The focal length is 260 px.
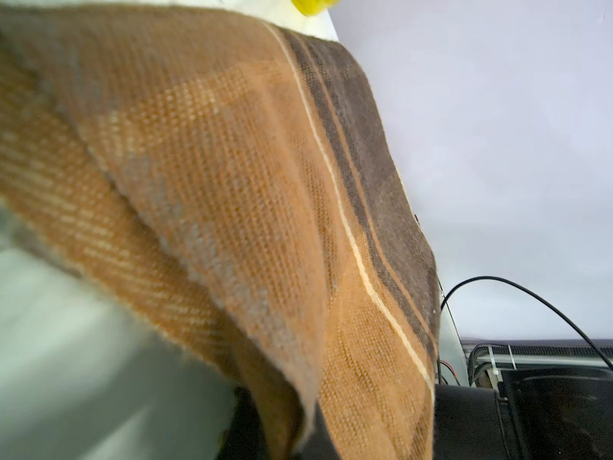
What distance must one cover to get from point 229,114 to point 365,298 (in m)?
0.111

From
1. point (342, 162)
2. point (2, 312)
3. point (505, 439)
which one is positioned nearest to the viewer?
point (2, 312)

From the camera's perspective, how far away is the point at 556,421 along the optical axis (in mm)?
167

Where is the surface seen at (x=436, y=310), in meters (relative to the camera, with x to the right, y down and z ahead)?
(0.093, 0.054, 0.195)

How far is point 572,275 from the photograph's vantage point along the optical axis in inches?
18.67

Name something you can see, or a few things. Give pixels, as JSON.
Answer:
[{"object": "scarf", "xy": [239, 199]}]

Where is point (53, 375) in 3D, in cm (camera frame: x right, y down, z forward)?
(-6.0, 3.2, 5.6)

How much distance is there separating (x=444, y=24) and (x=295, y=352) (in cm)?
41.0

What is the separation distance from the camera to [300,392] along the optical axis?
0.246 ft

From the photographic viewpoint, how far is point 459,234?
1.567 ft

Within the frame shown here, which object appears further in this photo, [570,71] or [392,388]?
[570,71]

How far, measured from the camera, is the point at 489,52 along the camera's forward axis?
0.335 meters

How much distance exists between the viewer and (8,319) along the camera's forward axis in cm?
5.1

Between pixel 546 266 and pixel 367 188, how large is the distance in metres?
0.477

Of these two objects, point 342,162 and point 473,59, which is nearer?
point 342,162

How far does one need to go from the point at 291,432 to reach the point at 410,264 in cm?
15.8

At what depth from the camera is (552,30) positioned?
0.311m

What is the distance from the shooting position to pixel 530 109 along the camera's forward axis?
358 millimetres
